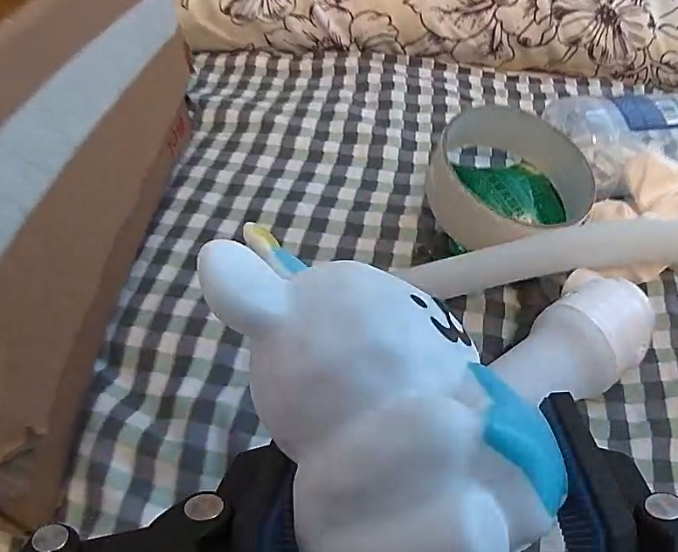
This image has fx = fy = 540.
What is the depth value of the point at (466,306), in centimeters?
24.2cm
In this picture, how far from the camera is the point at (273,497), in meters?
0.085m
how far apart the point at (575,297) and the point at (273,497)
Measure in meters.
0.159m
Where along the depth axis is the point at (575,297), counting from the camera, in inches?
7.9in
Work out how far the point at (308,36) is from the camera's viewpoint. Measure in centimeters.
39.1cm
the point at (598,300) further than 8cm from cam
Yes
